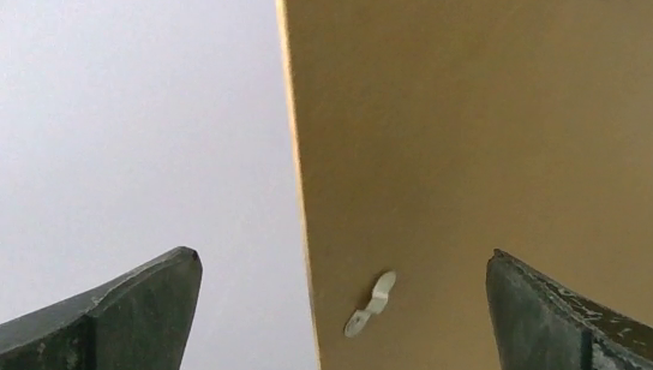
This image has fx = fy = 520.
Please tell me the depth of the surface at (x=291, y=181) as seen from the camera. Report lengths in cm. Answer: 66.0
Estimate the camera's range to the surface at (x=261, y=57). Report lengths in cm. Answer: 62.0
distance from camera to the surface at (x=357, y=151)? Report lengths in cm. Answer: 11.9
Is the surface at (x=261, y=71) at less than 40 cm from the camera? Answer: No
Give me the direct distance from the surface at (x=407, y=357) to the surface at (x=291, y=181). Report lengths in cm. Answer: 49.1
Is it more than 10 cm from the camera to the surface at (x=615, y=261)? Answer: Yes
